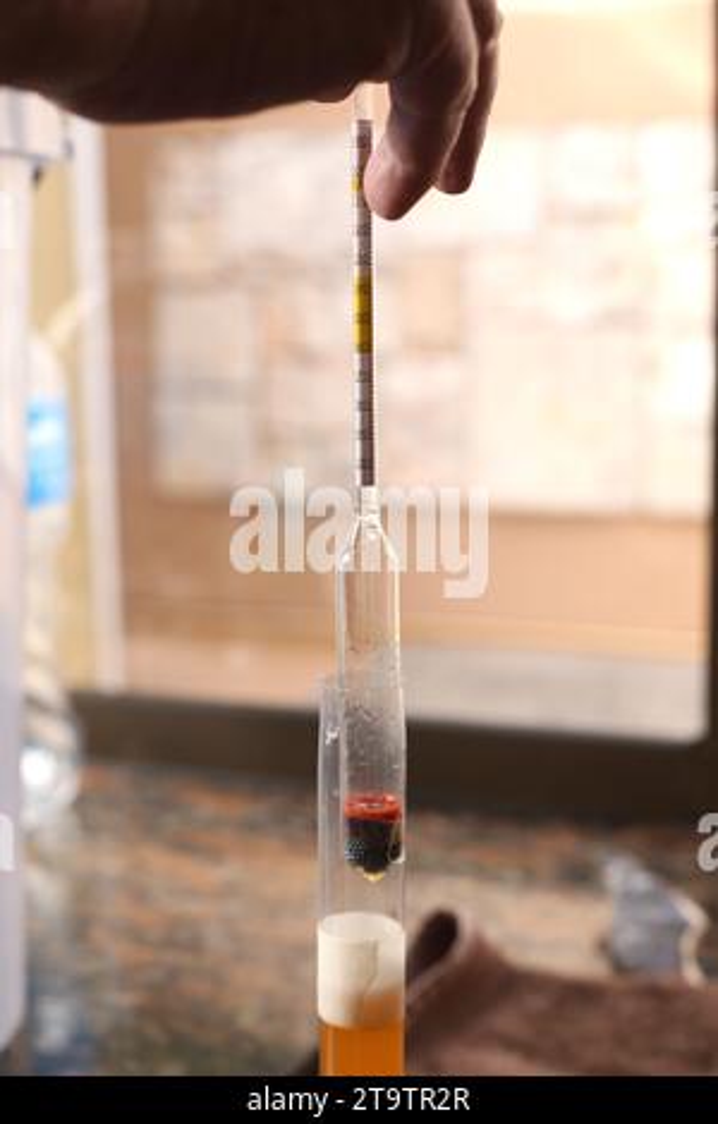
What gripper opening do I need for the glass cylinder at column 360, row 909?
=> Roughly 2.6 cm.
